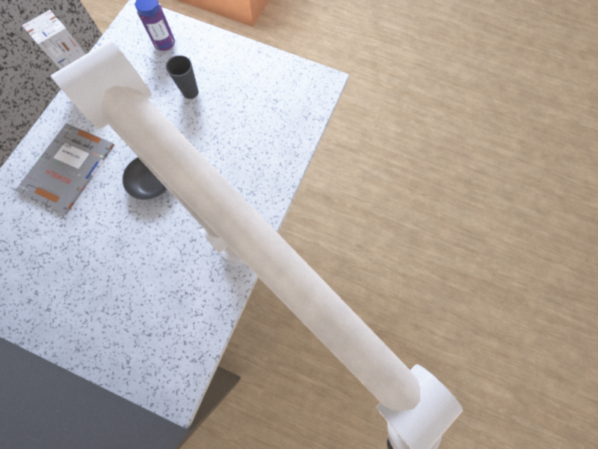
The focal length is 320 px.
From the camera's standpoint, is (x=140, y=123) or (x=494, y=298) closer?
(x=140, y=123)

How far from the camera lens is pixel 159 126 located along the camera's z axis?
11.73 inches

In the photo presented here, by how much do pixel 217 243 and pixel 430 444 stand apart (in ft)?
1.430

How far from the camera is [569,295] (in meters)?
1.464

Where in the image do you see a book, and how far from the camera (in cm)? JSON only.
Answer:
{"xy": [65, 168], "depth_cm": 83.5}

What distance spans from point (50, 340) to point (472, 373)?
1.480 meters

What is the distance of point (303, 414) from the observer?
1.307 metres

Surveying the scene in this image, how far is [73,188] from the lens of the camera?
2.691ft

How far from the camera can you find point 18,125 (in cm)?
112.0

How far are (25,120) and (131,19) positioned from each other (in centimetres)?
53.8

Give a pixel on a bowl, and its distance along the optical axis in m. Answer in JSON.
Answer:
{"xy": [141, 181], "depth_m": 0.835}

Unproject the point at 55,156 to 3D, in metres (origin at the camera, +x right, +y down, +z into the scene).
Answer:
(-0.634, -0.176, 0.844)

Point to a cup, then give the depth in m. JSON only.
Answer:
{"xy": [184, 80], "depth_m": 0.834}

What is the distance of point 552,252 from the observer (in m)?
1.520

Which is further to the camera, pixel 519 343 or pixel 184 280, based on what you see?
pixel 519 343

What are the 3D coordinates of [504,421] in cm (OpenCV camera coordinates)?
(83.5, 79.9, 131.3)

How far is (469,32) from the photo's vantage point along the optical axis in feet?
6.203

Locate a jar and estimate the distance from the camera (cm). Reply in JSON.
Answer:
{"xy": [155, 24], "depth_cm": 87.1}

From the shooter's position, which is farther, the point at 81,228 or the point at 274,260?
the point at 81,228

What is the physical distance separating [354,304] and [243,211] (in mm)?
1228

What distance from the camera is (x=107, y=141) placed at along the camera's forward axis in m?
0.860
